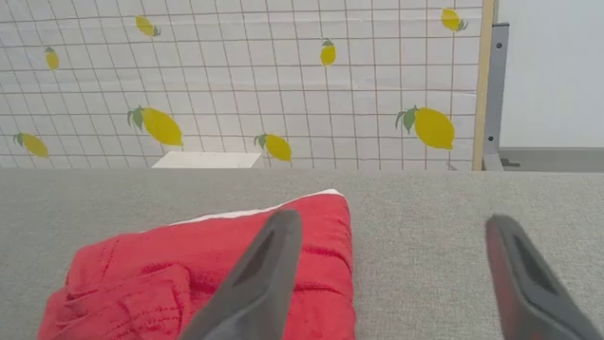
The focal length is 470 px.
Let me know whether the garment @ x=154, y=305 is farther from the camera than 0.1 m.
yes

Would you say point x=434, y=76 sits under 0.5 m away from the camera?
no

does point x=161, y=279 sit closer to the lens than point x=265, y=196 does
yes

Work out how far point x=527, y=310 is from the camera's viewpoint. Use meters. A rough figure will do.
Point x=527, y=310 sits 0.08 m from the camera.

Distance from camera to point x=7, y=198 minus distance to point x=457, y=273: what is it? Use meters. A rough figure will do.
Point x=7, y=198 sits deeper in the scene than point x=457, y=273, by 0.20 m.

Tell me the distance from the camera to point x=92, y=43. Use meters. A rough figure will do.
Point x=92, y=43 lies at roughly 1.02 m from the camera.

In the actual world, point x=7, y=198 is how far from the garment @ x=154, y=305? Use meters. A rough figure will do.
Measured in 3D, the distance from point x=7, y=198 to the garment @ x=154, y=305 is 0.33 m.

